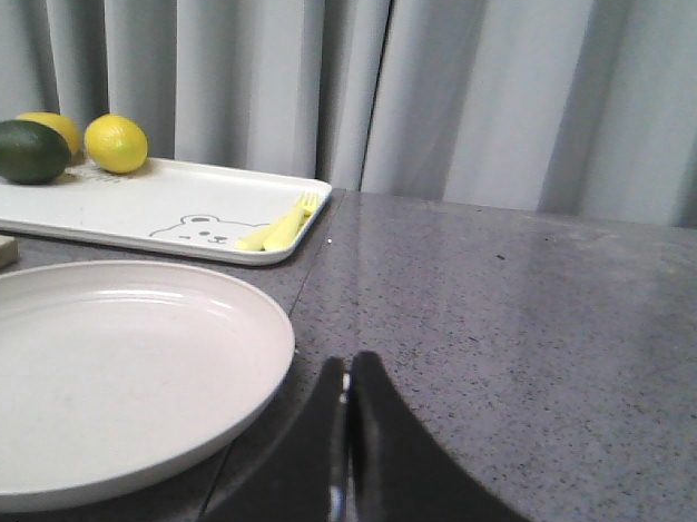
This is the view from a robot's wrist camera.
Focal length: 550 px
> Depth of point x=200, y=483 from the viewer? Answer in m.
0.225 m
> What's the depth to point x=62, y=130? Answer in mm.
634 mm
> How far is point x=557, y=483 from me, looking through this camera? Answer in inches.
9.7 in
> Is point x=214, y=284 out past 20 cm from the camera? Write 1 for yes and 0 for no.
1
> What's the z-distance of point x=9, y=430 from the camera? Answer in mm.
239 mm
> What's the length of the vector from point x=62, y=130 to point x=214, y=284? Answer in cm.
40.9 cm
